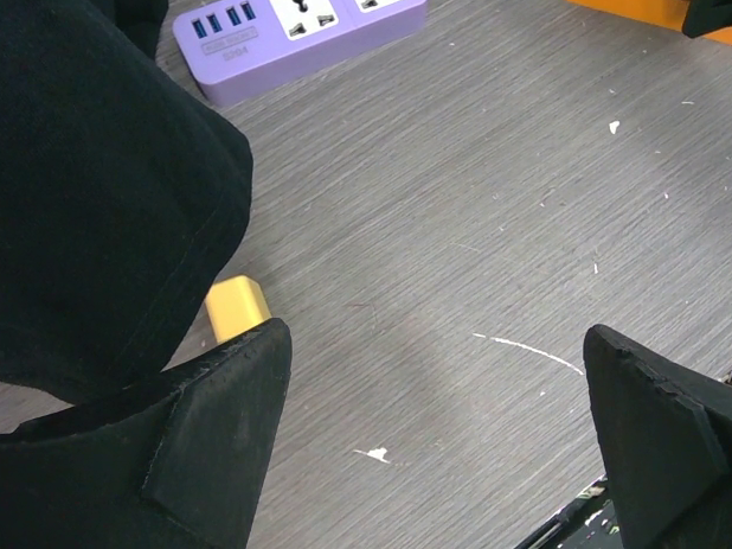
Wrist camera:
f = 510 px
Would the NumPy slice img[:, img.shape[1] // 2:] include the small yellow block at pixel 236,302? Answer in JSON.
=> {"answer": "no"}
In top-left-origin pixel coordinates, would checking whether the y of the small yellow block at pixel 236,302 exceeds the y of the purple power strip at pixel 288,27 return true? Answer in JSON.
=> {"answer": "yes"}
